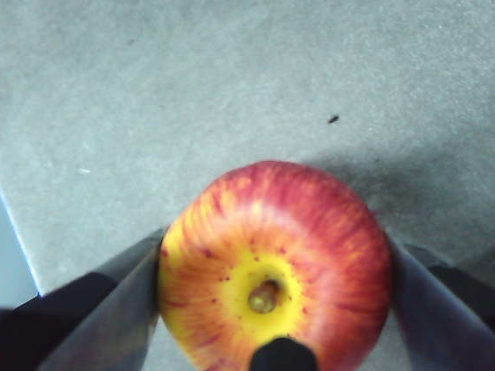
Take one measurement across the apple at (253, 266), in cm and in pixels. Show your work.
Physical span ≈ 6.2 cm
Edges: (159, 266), (391, 266)
Span in pixels = 391 - 159 = 232 px
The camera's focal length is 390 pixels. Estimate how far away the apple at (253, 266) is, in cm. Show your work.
Distance = focal length * physical span / span in pixels = 390 * 6.2 / 232 = 10.4 cm
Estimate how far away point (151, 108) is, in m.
0.176
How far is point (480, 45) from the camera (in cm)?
15.8
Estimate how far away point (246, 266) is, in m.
0.100
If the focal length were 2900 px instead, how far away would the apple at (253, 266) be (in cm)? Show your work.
Distance = focal length * physical span / span in pixels = 2900 * 6.2 / 232 = 77.5 cm
